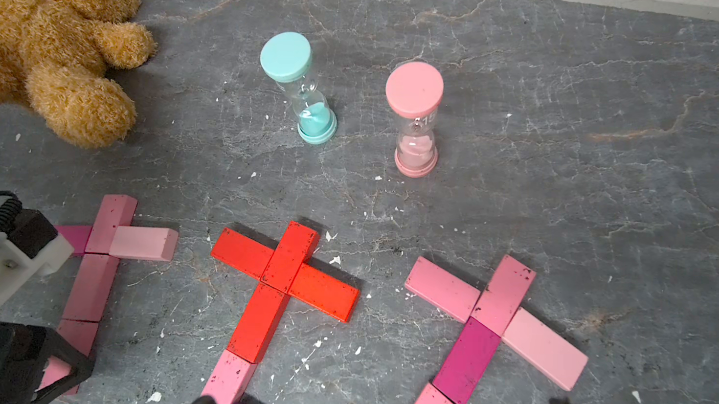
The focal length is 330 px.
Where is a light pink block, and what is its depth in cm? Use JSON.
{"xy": [431, 282], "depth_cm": 28.7}
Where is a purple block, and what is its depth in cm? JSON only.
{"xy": [457, 378], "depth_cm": 26.1}
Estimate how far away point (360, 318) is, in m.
0.297
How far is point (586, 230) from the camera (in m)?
0.299
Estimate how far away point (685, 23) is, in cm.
35.6
